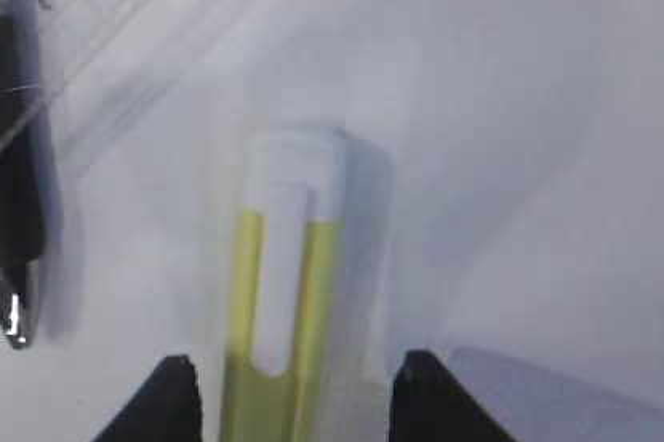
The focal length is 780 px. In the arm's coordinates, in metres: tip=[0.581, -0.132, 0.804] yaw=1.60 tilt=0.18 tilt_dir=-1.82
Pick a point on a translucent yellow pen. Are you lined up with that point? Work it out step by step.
Translucent yellow pen: at (269, 418)
Spot straight below the gripper: (289, 375)
Error right in the image ~ -0.003 m
Error up in the image ~ -0.008 m
Image right, in the arm's axes = (cos(yaw), sin(yaw)) = (cos(1.60), sin(1.60)) = (-0.029, 1.000)
Image up, in the arm's axes = (-sin(yaw), cos(yaw)) = (-1.000, -0.029)
Move = error right * image right + error up * image up = -0.003 * (-0.029, 1.000) + (-0.008) * (-1.000, -0.029) = (0.008, -0.003) m
New position = tip + move = (0.581, -0.132) + (0.008, -0.003) = (0.589, -0.135) m
Distance to move = sqrt(0.008**2 + (-0.003)**2) = 0.009 m
Lined up (within 0.02 m)? 0.009 < 0.02, so yes
